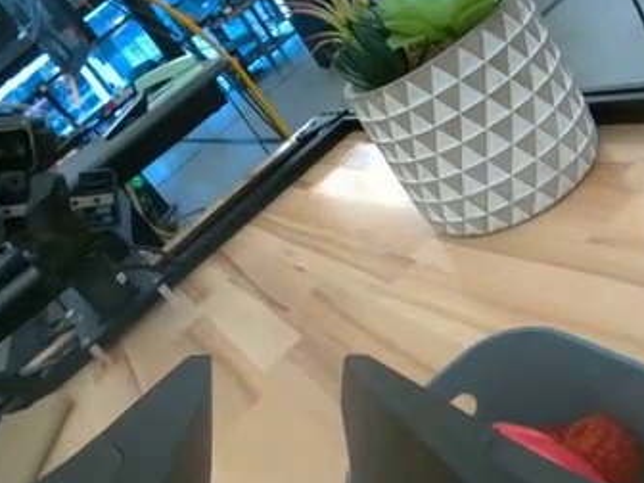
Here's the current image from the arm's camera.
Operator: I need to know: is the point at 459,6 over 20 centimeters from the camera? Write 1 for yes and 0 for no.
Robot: 1
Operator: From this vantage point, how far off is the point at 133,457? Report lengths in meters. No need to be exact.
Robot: ~0.07 meters
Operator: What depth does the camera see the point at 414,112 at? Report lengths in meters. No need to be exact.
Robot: ~0.40 meters
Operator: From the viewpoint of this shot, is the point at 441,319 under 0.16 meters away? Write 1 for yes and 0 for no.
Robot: 0
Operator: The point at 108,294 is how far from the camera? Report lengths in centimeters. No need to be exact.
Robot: ~71 centimeters
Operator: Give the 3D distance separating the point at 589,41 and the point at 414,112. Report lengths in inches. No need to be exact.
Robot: ~100 inches
